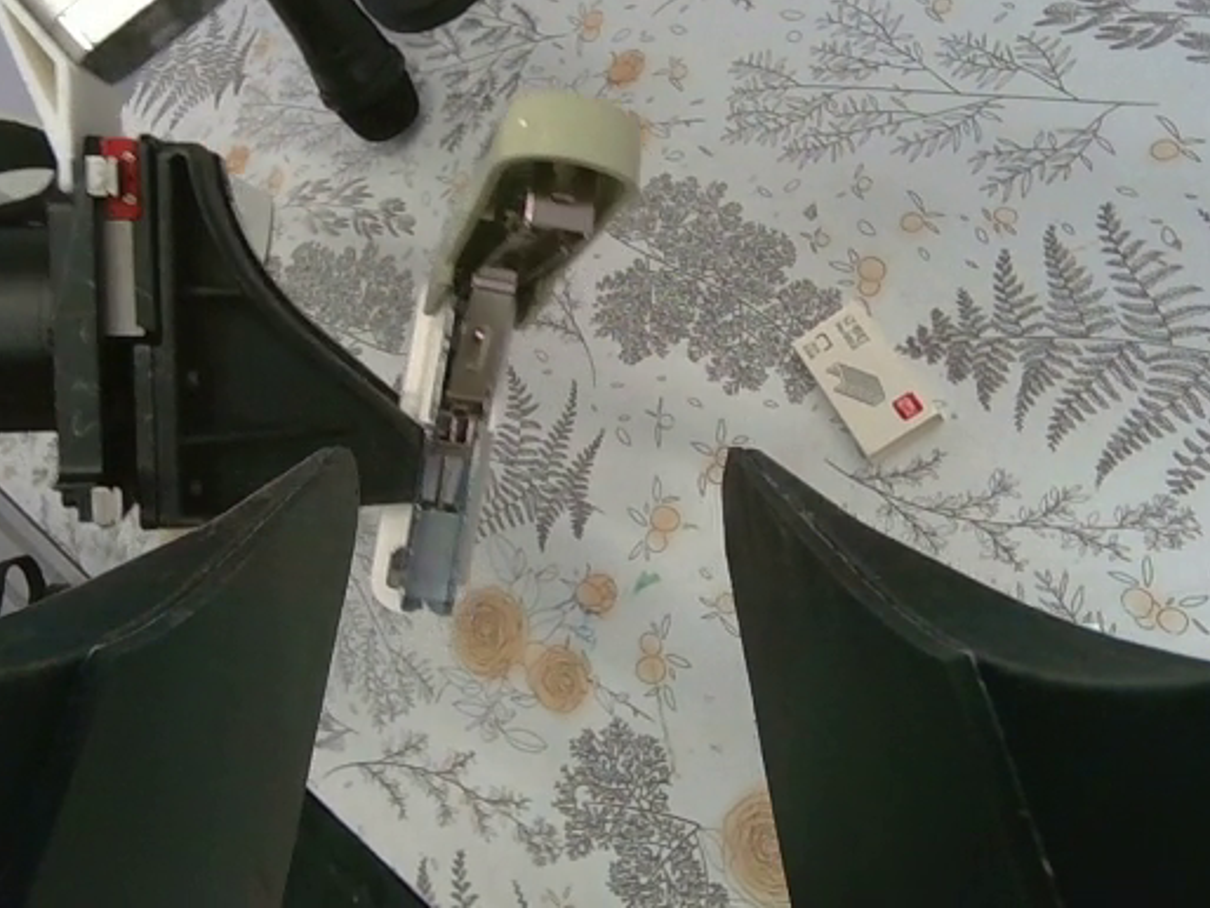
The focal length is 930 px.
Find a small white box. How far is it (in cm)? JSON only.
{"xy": [872, 389], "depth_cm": 34.3}
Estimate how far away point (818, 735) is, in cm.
9.8
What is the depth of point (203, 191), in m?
0.231
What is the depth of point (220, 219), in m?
0.235
